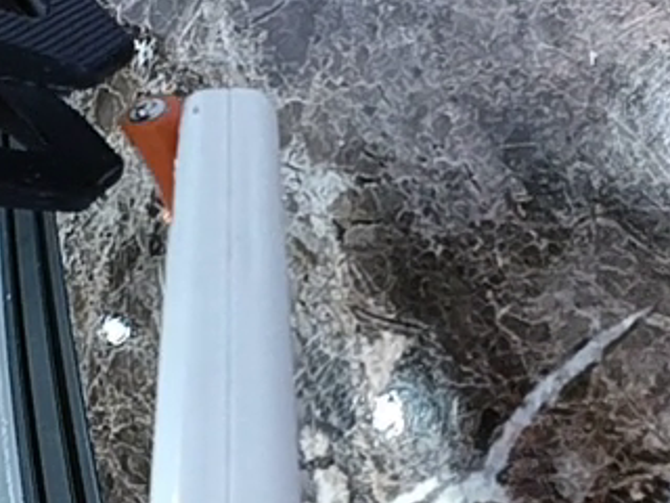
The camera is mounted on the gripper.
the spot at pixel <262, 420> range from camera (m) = 0.08
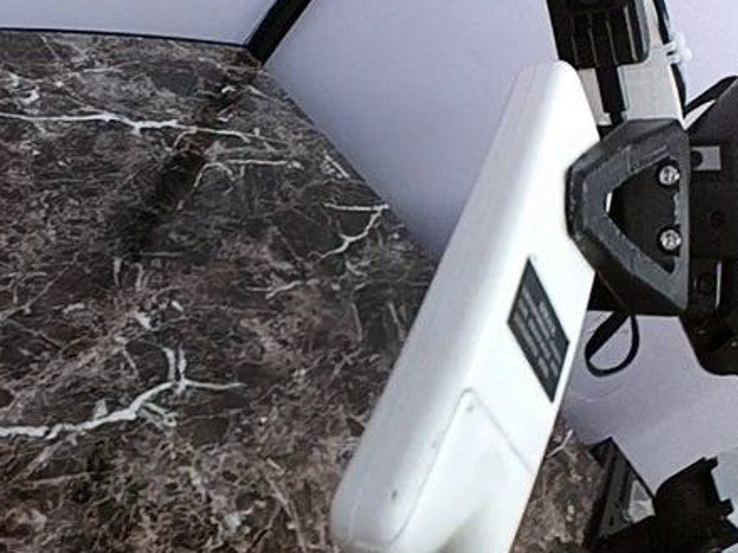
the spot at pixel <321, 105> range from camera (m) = 0.78
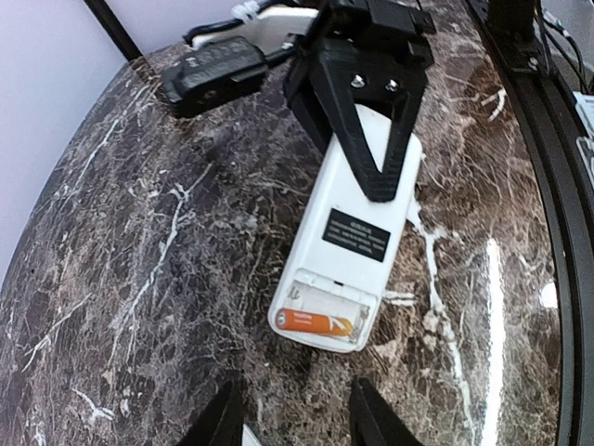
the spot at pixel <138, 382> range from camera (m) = 0.23
